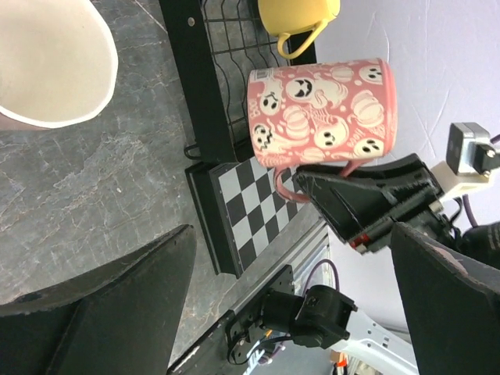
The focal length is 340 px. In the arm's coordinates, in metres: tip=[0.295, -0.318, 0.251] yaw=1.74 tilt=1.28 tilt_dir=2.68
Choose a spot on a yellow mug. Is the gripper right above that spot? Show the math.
Yellow mug: pixel (291, 17)
Where the gripper would land: (17, 215)
Error right in the image: about 0.300 m
Error up in the image: about 0.267 m
Image right, in the arm's axes = (cos(yaw), sin(yaw)) = (cos(1.74), sin(1.74)) = (-0.168, 0.986)
Image up, in the arm's axes = (-sin(yaw), cos(yaw)) = (-0.986, -0.168)
Move = error right * image right + error up * image up = 0.300 * (-0.168, 0.986) + 0.267 * (-0.986, -0.168) = (-0.314, 0.251) m
Target = tip + move = (0.295, -0.318) + (-0.314, 0.251) = (-0.019, -0.067) m
Length of the move = sqrt((-0.314)^2 + 0.251^2) = 0.402 m
Lined up (within 0.02 m)? 0.402 >= 0.02, so no
